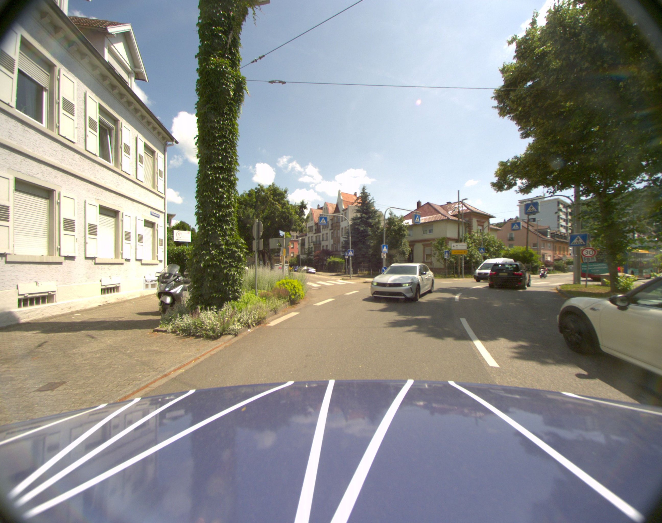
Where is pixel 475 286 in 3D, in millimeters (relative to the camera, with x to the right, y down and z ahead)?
(9527, 1471, 15433)

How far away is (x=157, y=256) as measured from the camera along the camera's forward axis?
38.5 ft

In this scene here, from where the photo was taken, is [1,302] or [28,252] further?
[28,252]

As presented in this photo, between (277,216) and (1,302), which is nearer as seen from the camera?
(1,302)

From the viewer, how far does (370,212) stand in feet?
123

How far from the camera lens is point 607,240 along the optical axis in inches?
427

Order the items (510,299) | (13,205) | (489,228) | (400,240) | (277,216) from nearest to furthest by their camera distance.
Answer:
(13,205) → (510,299) → (277,216) → (400,240) → (489,228)

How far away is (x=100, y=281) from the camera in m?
8.25

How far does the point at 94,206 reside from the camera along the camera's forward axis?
26.3ft

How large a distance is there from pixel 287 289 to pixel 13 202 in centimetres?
734

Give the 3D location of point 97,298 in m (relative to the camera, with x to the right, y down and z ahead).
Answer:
(-8.15, 1.20, 8.06)

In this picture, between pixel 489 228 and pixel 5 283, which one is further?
pixel 489 228

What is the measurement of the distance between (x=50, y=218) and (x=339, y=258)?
40.0m

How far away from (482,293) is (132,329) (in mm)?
13938

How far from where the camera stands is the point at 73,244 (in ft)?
23.5

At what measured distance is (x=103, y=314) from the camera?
7.49 meters

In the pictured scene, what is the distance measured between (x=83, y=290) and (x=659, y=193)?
19.0m

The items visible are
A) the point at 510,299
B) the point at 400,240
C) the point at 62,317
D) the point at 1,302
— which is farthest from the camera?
the point at 400,240

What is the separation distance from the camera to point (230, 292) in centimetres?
570

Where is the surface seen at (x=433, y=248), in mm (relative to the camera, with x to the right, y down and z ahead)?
(11840, -1774, 27266)

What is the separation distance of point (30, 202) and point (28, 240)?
1042 mm

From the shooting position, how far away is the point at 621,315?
3.16 metres

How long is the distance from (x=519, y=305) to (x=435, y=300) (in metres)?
2.80
